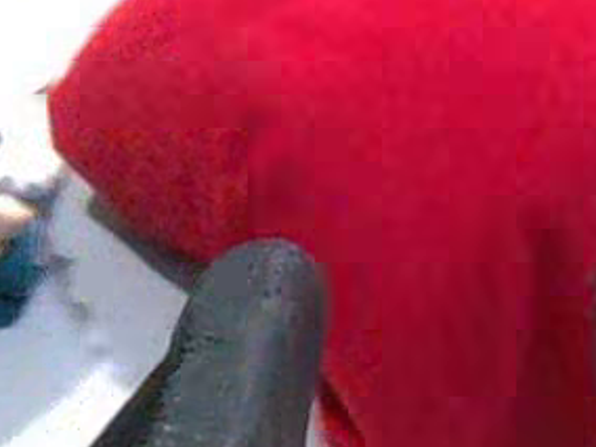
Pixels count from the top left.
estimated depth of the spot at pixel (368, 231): 10in
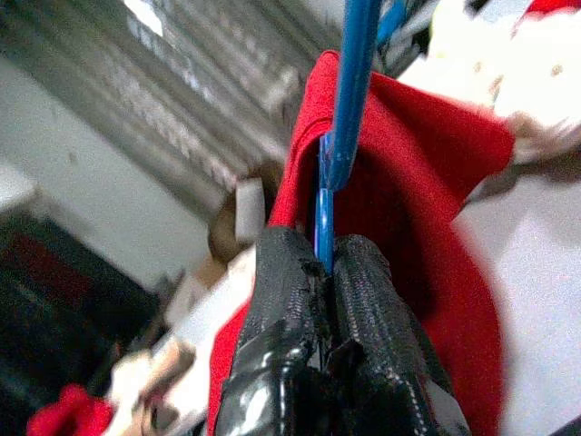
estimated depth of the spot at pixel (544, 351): 8in
